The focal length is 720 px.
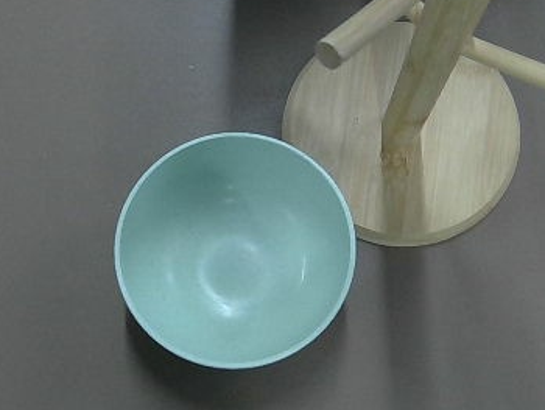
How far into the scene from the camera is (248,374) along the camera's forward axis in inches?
17.12

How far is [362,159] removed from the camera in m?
0.459

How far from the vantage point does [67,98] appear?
19.09 inches

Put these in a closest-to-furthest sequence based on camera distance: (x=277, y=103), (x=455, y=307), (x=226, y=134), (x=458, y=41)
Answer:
(x=458, y=41) < (x=226, y=134) < (x=455, y=307) < (x=277, y=103)

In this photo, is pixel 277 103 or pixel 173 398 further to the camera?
pixel 277 103

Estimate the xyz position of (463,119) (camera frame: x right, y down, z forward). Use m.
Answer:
(0.121, -0.054, 0.465)

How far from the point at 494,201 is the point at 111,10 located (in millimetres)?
288

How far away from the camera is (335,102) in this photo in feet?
1.542

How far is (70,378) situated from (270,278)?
5.40 inches

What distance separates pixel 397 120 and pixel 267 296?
5.14 inches

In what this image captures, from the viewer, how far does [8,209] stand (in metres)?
0.465

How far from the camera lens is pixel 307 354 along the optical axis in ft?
1.436

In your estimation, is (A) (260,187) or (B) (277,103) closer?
(A) (260,187)

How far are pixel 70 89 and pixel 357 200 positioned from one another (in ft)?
0.680

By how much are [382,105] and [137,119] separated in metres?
0.161

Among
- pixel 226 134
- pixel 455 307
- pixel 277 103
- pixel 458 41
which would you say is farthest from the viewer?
pixel 277 103

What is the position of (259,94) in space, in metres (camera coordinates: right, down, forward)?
(-0.009, -0.074, 0.484)

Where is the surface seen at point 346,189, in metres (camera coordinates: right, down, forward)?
(0.046, -0.010, 0.455)

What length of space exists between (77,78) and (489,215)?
28.7 centimetres

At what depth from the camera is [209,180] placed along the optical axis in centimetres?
43.5

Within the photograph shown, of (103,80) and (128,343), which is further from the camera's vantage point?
(103,80)

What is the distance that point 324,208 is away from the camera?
0.416 m

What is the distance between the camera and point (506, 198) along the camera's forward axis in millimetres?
463
